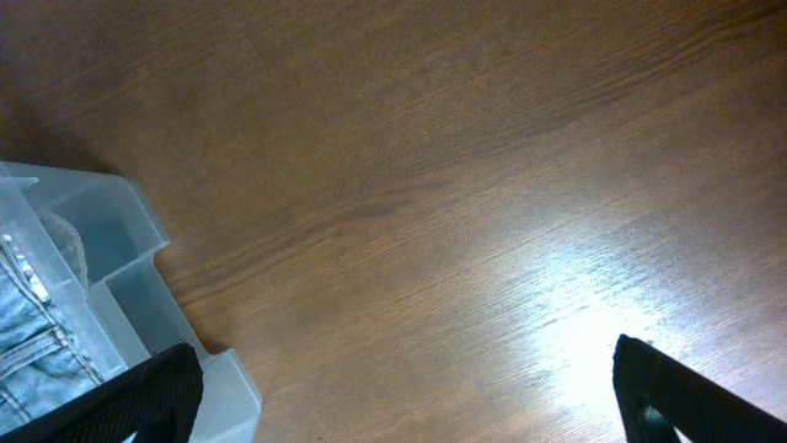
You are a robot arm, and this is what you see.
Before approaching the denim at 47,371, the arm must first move 8.2 inches to the left and 4.4 inches down.
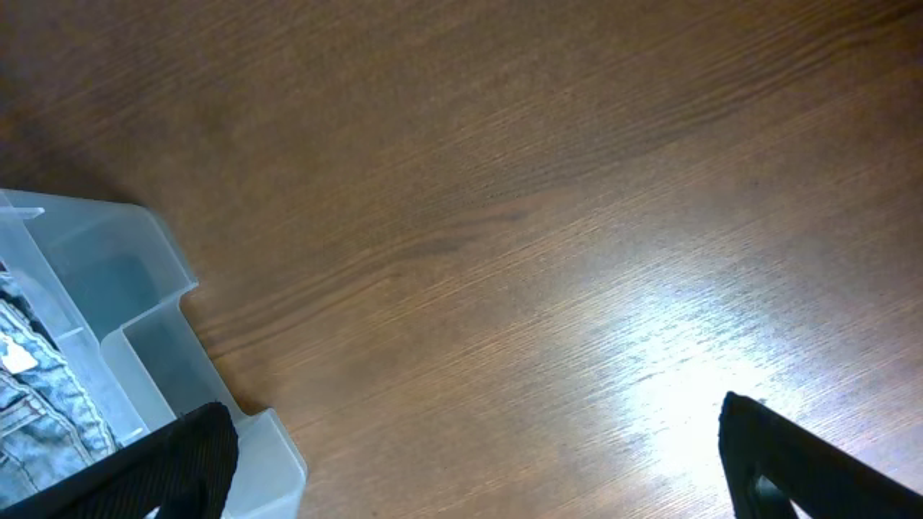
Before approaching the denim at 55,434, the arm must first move 9.6 inches to the left and 5.6 inches down.
